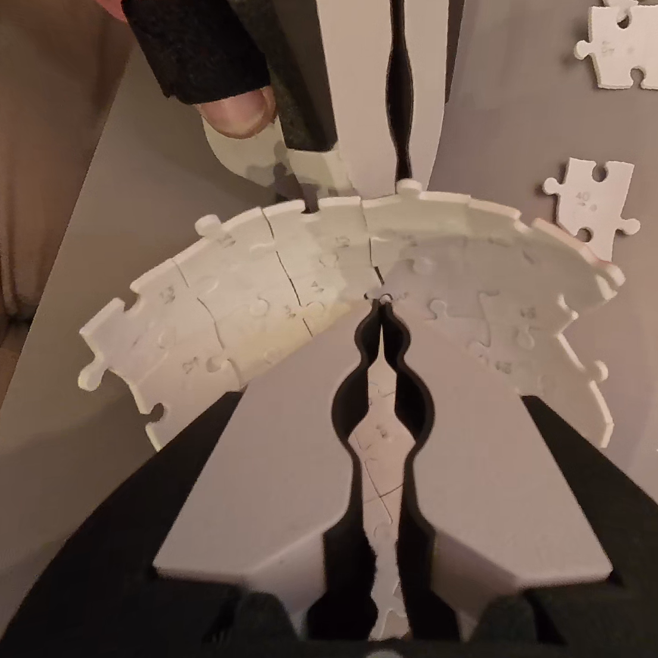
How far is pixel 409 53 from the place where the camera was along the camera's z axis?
5.01 inches

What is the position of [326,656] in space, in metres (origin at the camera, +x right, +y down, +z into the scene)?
(0.000, 0.035, 0.050)

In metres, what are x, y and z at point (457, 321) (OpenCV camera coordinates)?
(0.040, -0.002, 0.141)

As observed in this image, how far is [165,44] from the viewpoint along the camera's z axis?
11.4cm

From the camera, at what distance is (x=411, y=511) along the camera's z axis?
2.77 inches

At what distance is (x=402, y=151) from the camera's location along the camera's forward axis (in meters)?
0.139

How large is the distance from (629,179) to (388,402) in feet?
0.379

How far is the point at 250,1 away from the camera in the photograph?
94 mm

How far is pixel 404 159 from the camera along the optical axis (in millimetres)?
140

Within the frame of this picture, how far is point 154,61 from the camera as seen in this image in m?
0.119

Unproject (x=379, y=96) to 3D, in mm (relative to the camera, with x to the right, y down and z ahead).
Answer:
(14, -57, 121)

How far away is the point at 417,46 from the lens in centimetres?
13.0

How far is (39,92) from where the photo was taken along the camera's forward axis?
0.232 m
